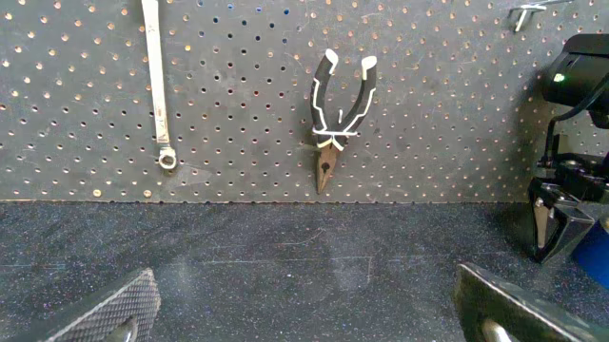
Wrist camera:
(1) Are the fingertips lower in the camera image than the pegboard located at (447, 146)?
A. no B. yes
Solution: B
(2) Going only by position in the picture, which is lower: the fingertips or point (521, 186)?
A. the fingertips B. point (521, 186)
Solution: A
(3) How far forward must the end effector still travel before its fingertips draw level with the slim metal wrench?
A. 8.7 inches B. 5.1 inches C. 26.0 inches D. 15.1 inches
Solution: A
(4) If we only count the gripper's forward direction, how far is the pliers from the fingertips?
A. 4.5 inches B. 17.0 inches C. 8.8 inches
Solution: C
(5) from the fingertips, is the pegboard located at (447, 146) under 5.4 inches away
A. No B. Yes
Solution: A
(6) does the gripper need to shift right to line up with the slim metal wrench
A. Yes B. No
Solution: B
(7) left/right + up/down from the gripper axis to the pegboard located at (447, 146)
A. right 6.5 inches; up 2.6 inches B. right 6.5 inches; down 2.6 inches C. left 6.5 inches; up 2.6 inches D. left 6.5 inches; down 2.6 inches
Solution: B
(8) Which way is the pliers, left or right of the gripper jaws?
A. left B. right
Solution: B
